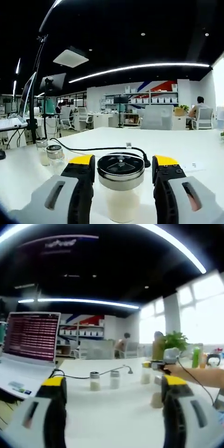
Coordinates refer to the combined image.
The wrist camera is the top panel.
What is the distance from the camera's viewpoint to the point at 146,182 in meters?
0.185

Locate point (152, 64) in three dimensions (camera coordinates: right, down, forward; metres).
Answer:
(1.387, -1.677, 2.950)

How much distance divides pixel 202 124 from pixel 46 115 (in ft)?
10.296

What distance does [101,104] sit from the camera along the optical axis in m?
5.312

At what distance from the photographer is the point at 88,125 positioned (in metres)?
3.785

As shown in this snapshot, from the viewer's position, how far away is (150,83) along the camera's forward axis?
4.788m

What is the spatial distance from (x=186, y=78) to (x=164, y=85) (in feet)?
4.538

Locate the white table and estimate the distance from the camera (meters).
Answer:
(200, 153), 0.244 meters

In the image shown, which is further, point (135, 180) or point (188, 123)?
point (188, 123)

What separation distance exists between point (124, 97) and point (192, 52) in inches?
121.58

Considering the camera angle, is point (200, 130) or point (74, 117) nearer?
point (200, 130)

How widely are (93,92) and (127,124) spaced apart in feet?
8.399

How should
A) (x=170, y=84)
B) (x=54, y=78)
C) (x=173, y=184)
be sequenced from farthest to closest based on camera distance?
(x=170, y=84), (x=54, y=78), (x=173, y=184)

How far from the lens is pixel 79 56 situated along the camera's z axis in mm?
2477

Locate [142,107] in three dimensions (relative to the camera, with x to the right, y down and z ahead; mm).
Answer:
(1531, -225, 4785)

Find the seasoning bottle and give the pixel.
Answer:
(120,196)

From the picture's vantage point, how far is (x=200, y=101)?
1698 mm

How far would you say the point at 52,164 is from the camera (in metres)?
0.188

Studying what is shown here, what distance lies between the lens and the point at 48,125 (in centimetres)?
166.1

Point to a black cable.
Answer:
[101, 149]
